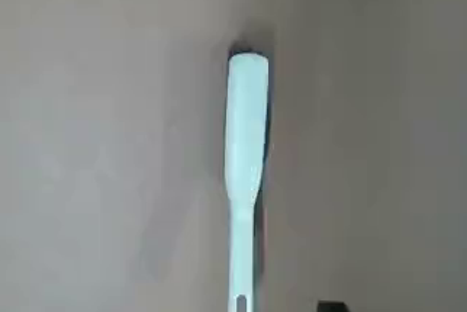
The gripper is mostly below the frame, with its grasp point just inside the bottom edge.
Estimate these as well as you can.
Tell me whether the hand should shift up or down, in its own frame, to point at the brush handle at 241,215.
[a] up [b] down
[b]
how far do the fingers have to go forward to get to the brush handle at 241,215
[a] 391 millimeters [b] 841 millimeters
[a]
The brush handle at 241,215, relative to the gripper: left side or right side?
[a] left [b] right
[b]
